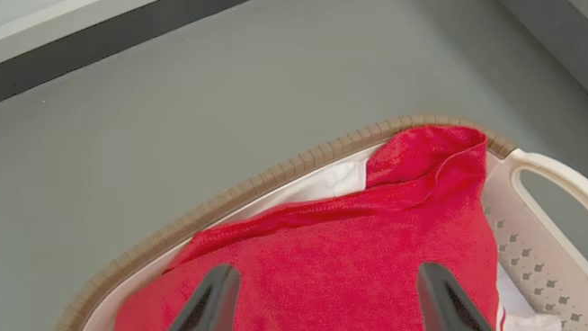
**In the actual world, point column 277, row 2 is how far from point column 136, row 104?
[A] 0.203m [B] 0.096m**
A

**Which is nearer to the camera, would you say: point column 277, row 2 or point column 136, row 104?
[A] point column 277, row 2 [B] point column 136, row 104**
B

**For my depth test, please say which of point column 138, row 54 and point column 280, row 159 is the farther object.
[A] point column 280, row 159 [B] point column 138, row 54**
B

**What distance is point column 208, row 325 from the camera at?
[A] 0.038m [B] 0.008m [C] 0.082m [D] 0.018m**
C

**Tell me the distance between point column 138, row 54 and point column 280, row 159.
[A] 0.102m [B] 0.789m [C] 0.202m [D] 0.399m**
C

